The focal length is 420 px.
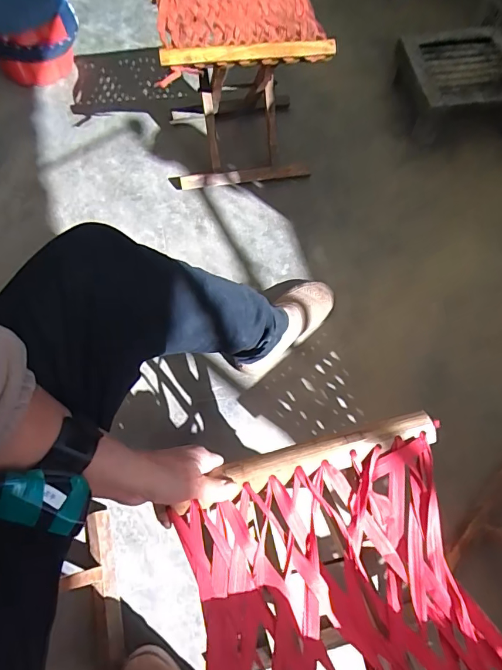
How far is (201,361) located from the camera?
2.593ft

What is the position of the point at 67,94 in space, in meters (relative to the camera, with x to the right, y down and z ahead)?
(-0.489, -0.642, 1.093)

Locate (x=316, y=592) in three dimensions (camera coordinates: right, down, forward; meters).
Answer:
(0.064, 0.251, 0.410)

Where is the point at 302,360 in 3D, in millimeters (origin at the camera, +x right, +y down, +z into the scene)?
(98, 48, 800)

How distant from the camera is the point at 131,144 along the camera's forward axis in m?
1.021

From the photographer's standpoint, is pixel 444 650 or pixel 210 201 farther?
pixel 210 201

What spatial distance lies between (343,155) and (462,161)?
276mm

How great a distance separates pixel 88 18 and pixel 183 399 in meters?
1.180

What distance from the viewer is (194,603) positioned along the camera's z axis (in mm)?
642

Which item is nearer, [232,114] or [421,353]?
[421,353]

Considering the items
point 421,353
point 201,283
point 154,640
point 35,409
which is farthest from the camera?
point 421,353

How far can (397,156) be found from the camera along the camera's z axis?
100.2 cm

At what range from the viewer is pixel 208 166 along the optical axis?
39.05 inches

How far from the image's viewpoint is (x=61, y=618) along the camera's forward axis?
0.579 m

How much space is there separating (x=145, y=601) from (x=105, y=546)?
10.3 cm

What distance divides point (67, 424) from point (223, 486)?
6.59 inches

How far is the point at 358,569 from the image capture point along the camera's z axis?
44.5 cm

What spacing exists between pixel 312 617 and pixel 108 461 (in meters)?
0.243

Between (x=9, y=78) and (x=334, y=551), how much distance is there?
133.4 cm

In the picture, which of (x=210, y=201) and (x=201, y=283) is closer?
(x=201, y=283)

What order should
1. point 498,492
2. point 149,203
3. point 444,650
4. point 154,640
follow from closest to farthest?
point 444,650
point 154,640
point 498,492
point 149,203

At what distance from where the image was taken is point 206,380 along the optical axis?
78.6 centimetres

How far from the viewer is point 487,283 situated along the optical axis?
86.3cm
